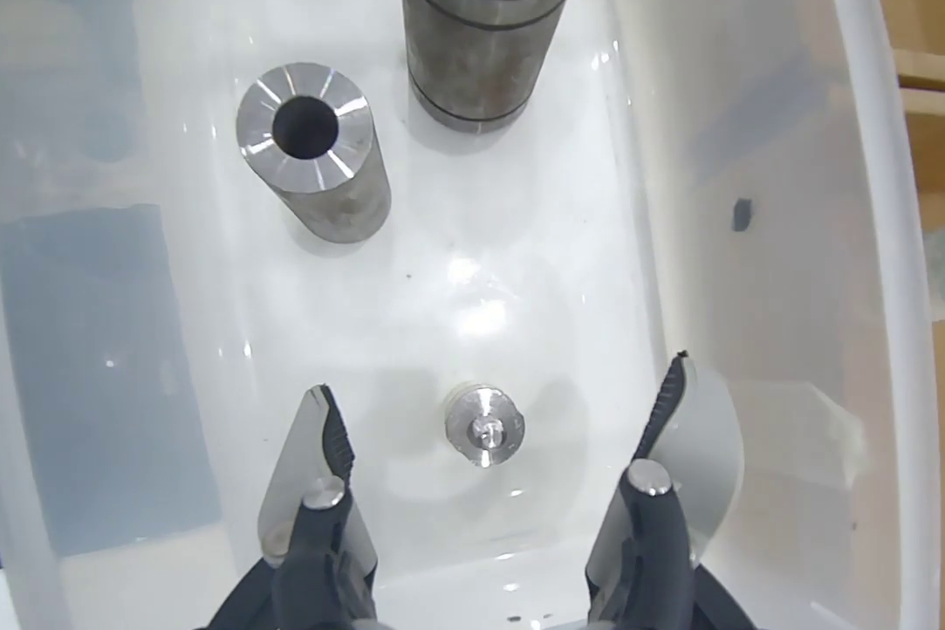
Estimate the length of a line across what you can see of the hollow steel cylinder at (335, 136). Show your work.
Physical size ≈ 3.6 cm
Edge pixels: (276, 193), (369, 105)
Size in the image = √((369 − 276)² + (193 − 105)²) = 128 px
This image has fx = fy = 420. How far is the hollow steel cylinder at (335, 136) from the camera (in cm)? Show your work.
Depth = focal length × physical size ÷ size in the image = 420 × 3.6 ÷ 128 = 11.8 cm
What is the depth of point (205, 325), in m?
0.159
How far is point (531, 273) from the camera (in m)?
0.176
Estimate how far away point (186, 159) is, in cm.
15.5
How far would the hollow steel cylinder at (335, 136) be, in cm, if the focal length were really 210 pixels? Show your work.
Depth = focal length × physical size ÷ size in the image = 210 × 3.6 ÷ 128 = 5.9 cm
